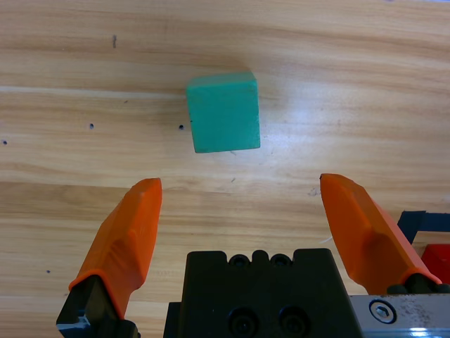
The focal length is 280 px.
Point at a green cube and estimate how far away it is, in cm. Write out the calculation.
Position in the image: (223, 111)
Opposite edges: (189, 116), (258, 109)
Apparent size = √((258 − 189)² + (116 − 109)²) = 69 px
Real size ≈ 4.0 cm
Depth = focal length × real size / apparent size = 280 × 4.0 / 69 = 16.2 cm
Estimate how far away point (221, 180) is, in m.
0.225
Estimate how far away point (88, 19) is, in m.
0.174
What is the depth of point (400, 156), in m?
0.214
